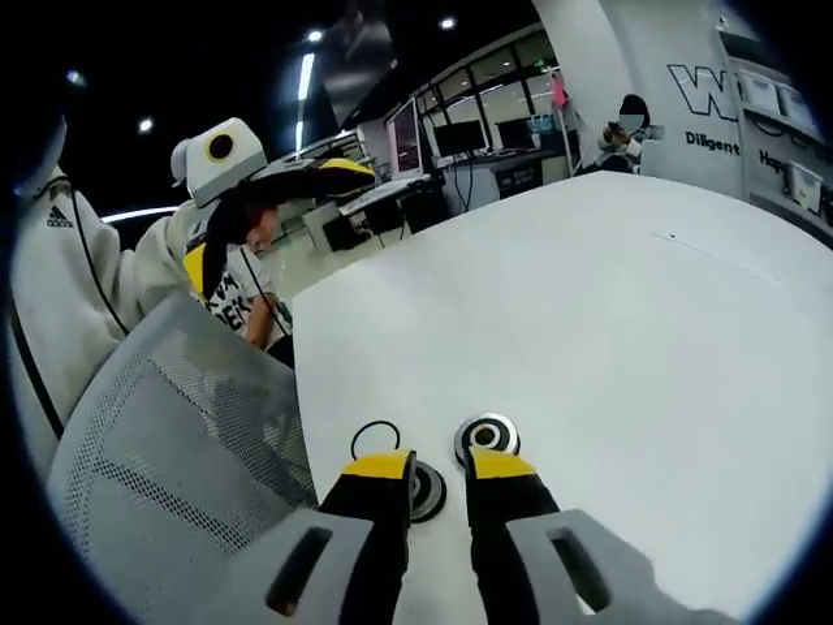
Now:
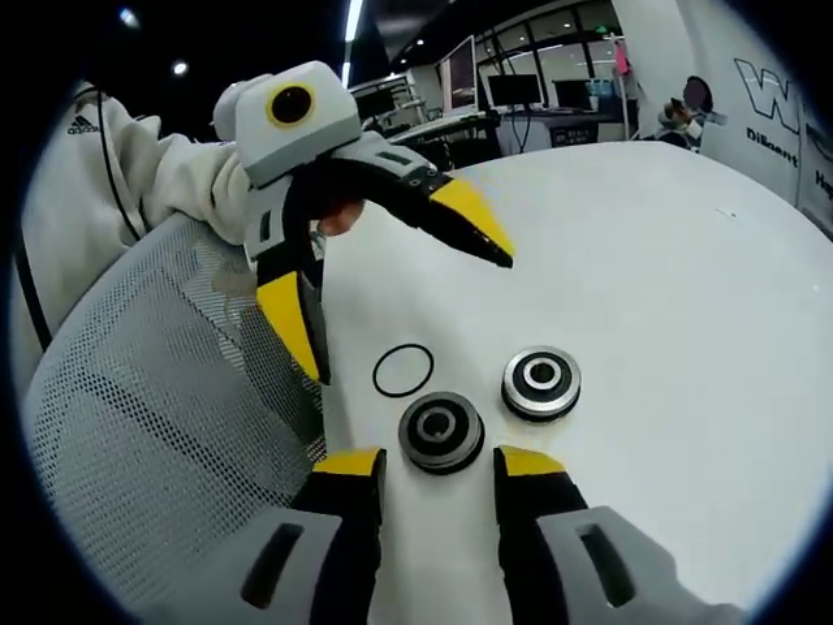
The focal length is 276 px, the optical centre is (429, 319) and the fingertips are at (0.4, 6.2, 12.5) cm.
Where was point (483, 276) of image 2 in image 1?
[434, 342]
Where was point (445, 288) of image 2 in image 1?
[402, 364]
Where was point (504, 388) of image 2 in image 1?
[457, 451]
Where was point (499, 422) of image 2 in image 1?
[456, 477]
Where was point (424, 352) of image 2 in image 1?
[391, 427]
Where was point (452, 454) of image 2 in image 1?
[421, 507]
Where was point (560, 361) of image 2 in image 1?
[500, 425]
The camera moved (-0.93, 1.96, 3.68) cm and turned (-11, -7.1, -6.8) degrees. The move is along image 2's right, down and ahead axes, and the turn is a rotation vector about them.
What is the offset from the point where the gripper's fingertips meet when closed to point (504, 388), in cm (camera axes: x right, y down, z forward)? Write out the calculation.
Match in image 1: (457, 451)
Lens distortion: too large to triangulate
Depth ≈ 13.7 cm
Right of the camera ≈ 3.9 cm
Down from the camera ≈ 3.6 cm
Offset = (right, down, depth) − fingertips = (3.9, 3.6, 13.7) − (0.4, 6.2, 12.5) = (3.5, -2.6, 1.2) cm
Would closing now pinch that exact spot? no
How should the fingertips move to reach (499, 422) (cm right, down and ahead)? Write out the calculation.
Match in image 1: (456, 477)
Lens distortion: too large to triangulate
Depth ≈ 13.8 cm
Right of the camera ≈ 3.8 cm
Down from the camera ≈ 5.5 cm
Offset = (right, down, depth) − fingertips = (3.8, 5.5, 13.8) − (0.4, 6.2, 12.5) = (3.4, -0.7, 1.3) cm
Would closing now pinch that exact spot? maybe
